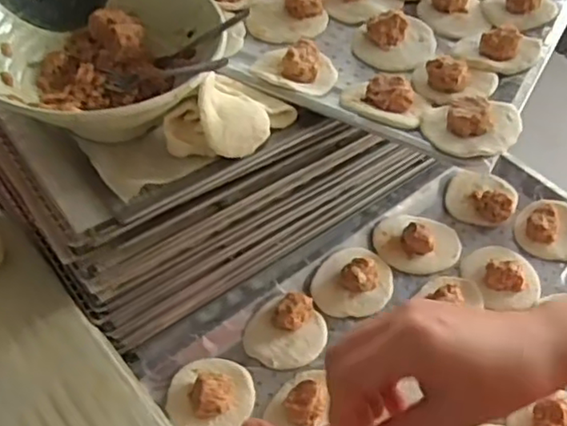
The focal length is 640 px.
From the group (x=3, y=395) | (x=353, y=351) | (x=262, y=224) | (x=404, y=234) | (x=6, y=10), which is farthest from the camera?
(x=404, y=234)

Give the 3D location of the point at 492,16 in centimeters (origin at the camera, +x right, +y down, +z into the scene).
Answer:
(24.2, -22.6, 74.5)

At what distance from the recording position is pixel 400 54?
70.0cm

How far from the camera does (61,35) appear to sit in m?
0.649

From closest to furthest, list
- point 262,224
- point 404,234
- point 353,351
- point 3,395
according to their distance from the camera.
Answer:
1. point 353,351
2. point 3,395
3. point 262,224
4. point 404,234

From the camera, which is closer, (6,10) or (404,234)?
(6,10)

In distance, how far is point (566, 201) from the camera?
79.8cm

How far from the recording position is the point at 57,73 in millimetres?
624

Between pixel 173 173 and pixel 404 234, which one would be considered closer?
pixel 173 173

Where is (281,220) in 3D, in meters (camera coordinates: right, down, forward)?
(-0.001, 0.009, 0.705)

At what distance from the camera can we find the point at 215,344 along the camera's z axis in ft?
2.243

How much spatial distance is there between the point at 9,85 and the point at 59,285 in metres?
0.180

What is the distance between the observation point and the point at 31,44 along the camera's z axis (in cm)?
62.2

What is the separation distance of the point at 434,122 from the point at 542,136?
1.434 m

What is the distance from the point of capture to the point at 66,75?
24.75 inches

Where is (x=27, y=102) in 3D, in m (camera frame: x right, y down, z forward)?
(-0.213, -0.090, 0.579)

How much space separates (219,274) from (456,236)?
29.9 centimetres

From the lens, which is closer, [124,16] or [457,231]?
[124,16]

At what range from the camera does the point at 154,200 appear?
58.1 cm

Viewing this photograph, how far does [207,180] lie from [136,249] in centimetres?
9.1

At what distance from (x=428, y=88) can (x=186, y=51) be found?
240mm

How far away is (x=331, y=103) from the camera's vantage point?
0.635m

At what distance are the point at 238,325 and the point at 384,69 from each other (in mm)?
318
